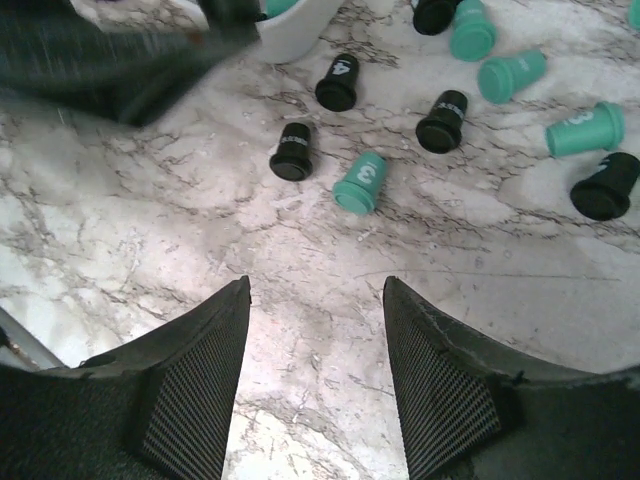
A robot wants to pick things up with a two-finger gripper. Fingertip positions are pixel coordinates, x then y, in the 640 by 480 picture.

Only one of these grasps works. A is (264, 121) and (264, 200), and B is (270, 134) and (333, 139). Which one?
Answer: B

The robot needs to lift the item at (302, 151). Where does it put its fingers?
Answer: [[269, 183], [321, 129]]

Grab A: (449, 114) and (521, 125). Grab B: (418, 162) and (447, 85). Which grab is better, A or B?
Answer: B

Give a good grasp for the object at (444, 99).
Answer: [[406, 120], [476, 131]]

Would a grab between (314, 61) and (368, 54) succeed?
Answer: No

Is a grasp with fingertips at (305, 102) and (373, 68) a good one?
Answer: Yes

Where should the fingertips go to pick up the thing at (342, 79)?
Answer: [[312, 95], [366, 91]]

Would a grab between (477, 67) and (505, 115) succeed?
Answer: Yes

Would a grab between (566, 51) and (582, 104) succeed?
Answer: No

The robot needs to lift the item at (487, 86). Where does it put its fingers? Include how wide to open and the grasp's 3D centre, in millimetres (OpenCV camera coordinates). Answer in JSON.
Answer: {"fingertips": [[472, 101], [555, 67]], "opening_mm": 69, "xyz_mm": [155, -128, 315]}

